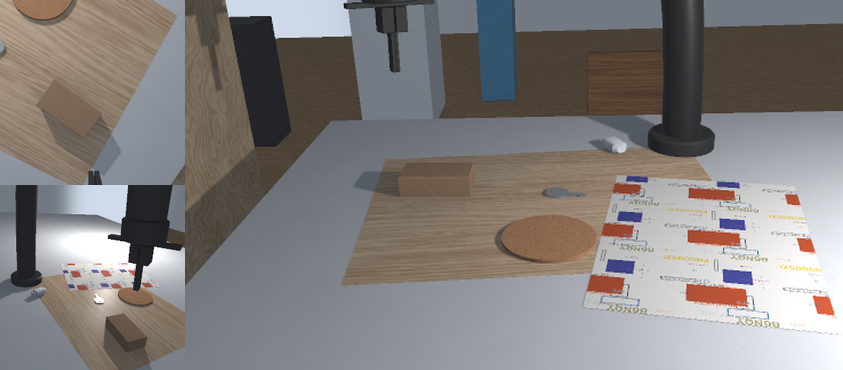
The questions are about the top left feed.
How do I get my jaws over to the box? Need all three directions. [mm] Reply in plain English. 27 millimetres left, 47 millimetres up and 115 millimetres forward, relative to the hand.
